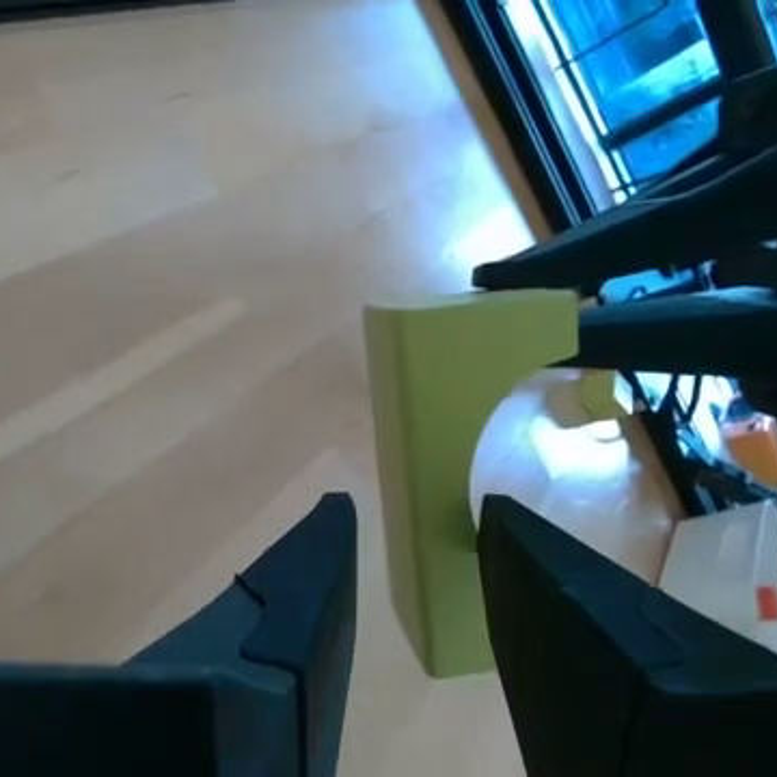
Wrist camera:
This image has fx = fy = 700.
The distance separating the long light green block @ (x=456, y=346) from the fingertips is 1.1 inches.
